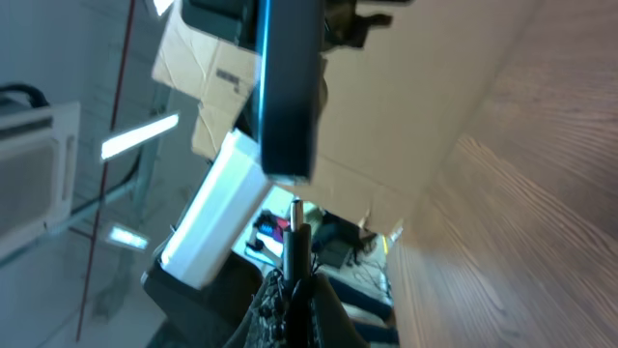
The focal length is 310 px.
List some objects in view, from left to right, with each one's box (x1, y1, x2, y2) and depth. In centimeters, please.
white air conditioner: [0, 99, 79, 259]; 214.9 cm
white ceiling light: [106, 223, 149, 251]; 414.5 cm
brown cardboard box: [153, 0, 539, 233]; 81.2 cm

